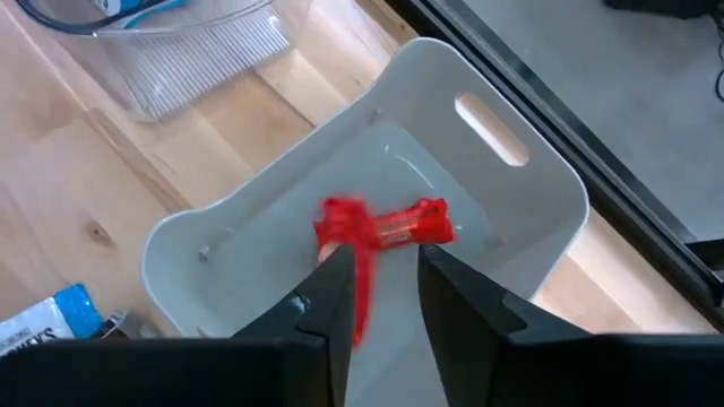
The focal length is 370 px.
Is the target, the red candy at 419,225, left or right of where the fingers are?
right
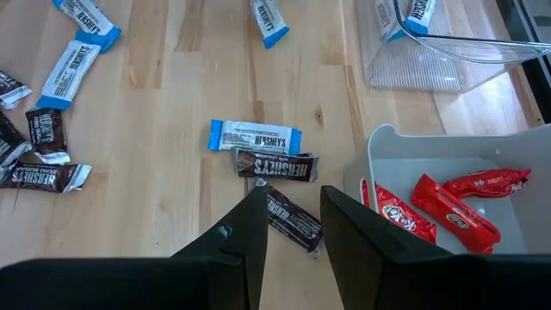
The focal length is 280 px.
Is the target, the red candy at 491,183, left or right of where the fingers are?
right
